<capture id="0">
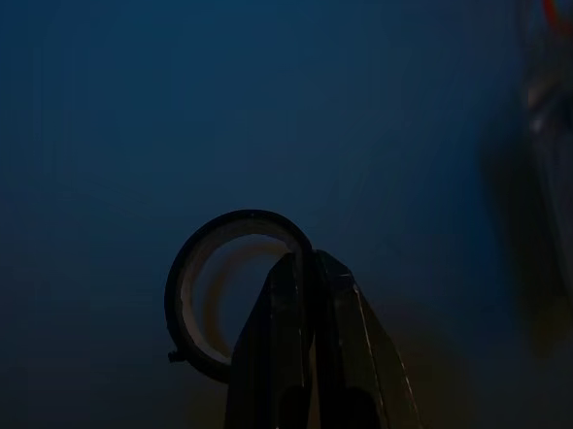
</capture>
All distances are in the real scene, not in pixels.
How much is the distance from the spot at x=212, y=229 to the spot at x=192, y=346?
3.1cm
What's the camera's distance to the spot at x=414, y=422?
5.9cm
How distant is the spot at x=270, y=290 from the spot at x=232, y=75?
7.9cm
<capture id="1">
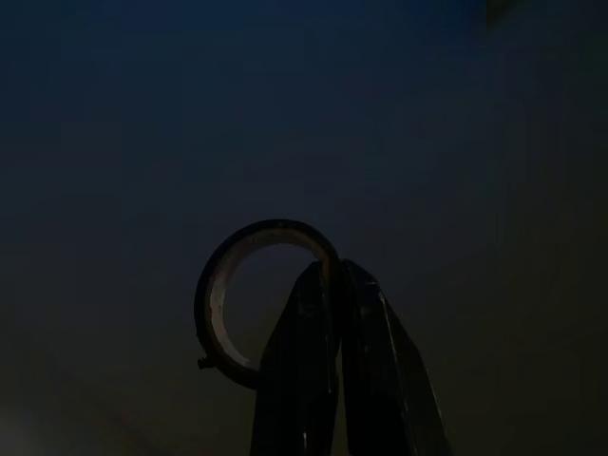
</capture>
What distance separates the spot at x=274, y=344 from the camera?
8.1cm
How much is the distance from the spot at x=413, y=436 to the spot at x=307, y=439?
1.7cm
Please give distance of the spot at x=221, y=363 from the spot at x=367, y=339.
4.5cm
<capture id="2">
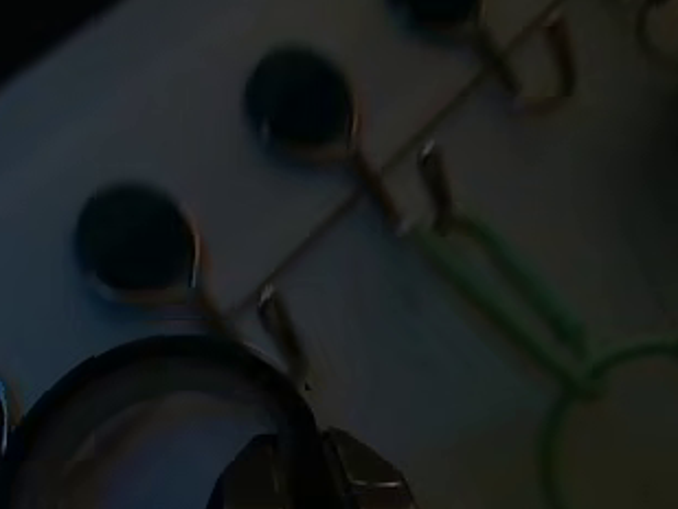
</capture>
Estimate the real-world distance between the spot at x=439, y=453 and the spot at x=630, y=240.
6.4cm
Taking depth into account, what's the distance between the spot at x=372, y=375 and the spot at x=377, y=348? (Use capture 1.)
0.6cm
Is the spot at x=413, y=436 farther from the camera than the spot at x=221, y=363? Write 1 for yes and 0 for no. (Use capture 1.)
0
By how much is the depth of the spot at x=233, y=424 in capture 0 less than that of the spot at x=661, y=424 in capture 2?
10.4cm
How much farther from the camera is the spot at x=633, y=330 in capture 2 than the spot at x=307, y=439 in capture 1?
11.1cm
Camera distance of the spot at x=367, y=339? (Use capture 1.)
7.7cm
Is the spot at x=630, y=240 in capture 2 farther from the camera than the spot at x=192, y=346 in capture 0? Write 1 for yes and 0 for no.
1
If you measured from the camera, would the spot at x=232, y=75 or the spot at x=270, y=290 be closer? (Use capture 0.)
The spot at x=270, y=290
